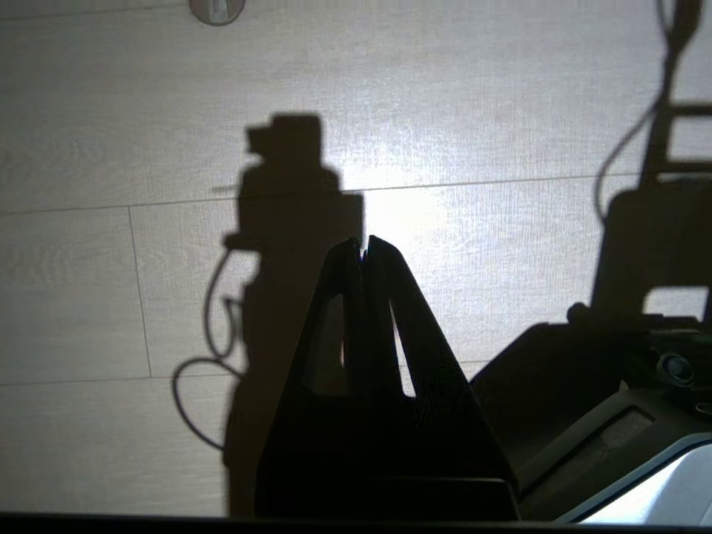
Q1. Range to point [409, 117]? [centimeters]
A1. Roughly 51.1 centimetres.

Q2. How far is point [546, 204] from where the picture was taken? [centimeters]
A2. Roughly 53.3 centimetres.

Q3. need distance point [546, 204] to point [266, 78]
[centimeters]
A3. Roughly 32.6 centimetres.

